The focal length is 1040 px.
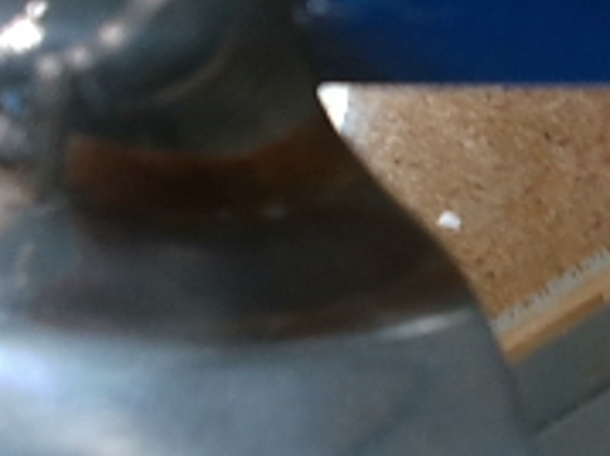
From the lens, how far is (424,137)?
0.636ft

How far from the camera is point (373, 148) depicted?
19.6 cm

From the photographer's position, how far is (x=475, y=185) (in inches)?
7.69

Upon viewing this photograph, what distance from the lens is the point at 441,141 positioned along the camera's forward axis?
7.63 inches

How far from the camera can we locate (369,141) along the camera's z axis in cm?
19.6

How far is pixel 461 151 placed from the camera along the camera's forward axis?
0.636 feet

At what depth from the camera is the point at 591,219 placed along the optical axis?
0.637 feet

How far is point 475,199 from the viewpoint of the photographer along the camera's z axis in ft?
0.644

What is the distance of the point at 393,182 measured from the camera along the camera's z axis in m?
0.198
